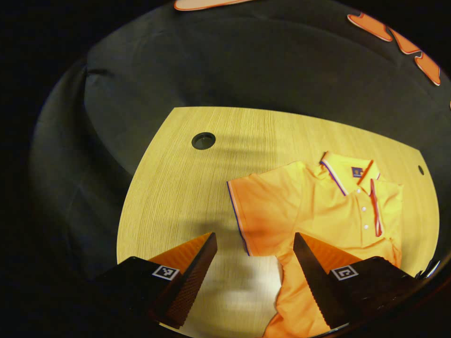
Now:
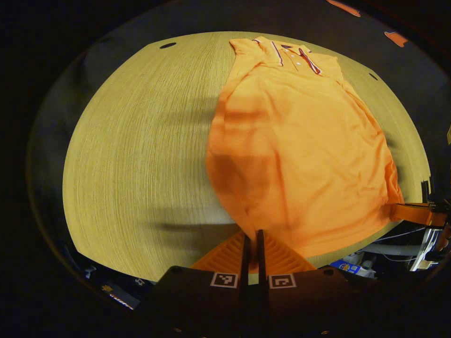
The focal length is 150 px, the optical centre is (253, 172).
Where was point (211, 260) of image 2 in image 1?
on the gripper
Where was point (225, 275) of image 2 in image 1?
on the gripper
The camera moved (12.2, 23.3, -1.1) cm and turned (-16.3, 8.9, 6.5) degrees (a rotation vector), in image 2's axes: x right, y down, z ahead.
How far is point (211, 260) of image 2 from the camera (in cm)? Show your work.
Same point in image 1: it moves with the camera, so can't triangulate
Depth ≈ 8.5 cm
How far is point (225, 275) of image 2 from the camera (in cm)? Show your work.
Same point in image 1: it moves with the camera, so can't triangulate
Depth ≈ 6.6 cm
